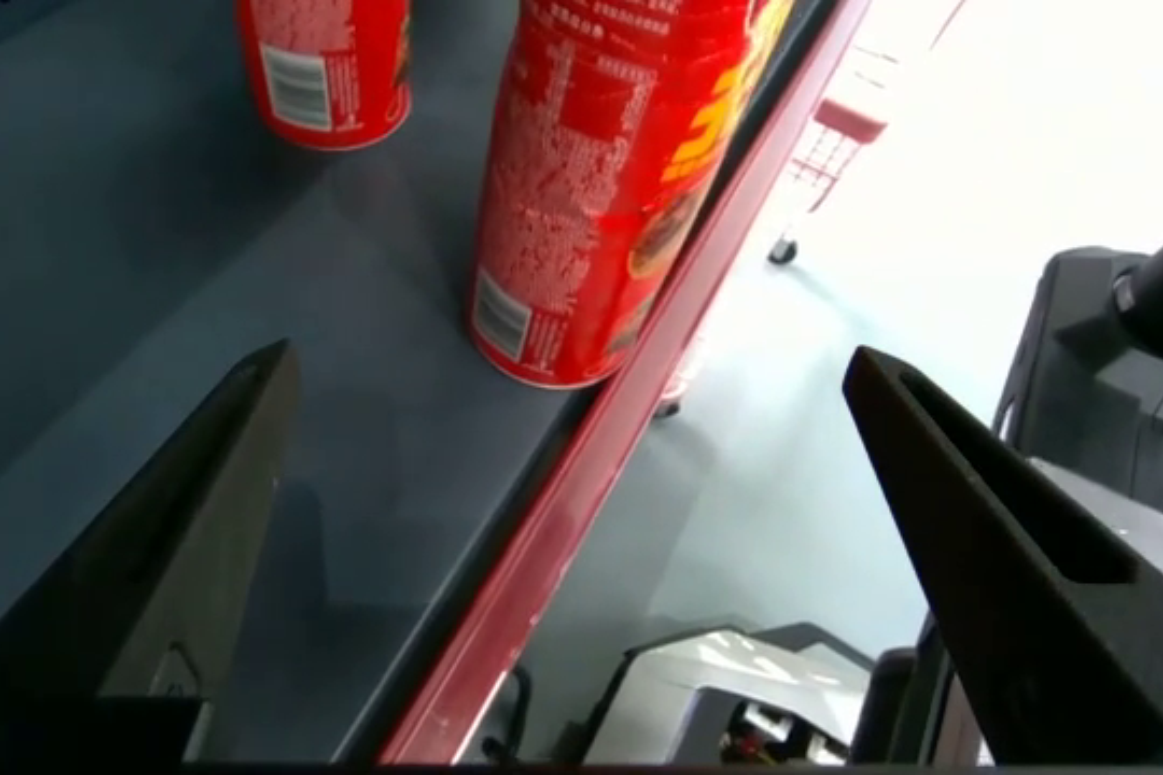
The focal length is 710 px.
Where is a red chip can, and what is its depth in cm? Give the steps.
Pixel: (326, 46)
Edge pixels: (250, 75), (405, 75)
Size in the image = 405 - 250 = 155 px
True size ≈ 5.7 cm
Depth = focal length * true size / size in the image = 710 * 5.7 / 155 = 26.1 cm
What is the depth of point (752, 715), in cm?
97.8
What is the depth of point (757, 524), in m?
1.228
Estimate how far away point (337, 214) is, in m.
0.284
